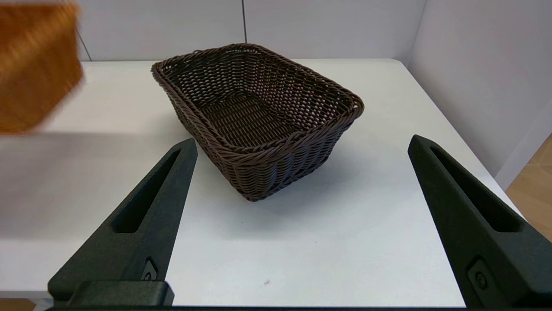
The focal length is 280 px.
Looking at this photo, what's the depth of the dark basket at [255, 116]? I need it in cm. Round it. Tell me briefly. About 49cm.
Tell me the distance from the camera to the spot at [255, 81]. I need it in cm. Round it. Tell me briefly. Approximately 53cm.
distance from camera to the spot at [498, 178]? I need it in cm. Round it. Tell me briefly. 41cm or so.
Which would the camera see as farther away: the spot at [344, 109] or the spot at [495, 218]? Tell me briefly. The spot at [344, 109] is the farther one.
how much further back is the spot at [73, 244] compared to the spot at [284, 286]
I need it in cm. Round it. Tell me briefly. 4cm.
How far does the dark basket at [255, 116] sit from the spot at [152, 151]? I need it in cm. Round it. Tell me briefly. About 18cm, straight-line.
Let me know the depth of the spot at [152, 151]. I need it in cm. Round it. Tell me briefly. About 45cm.
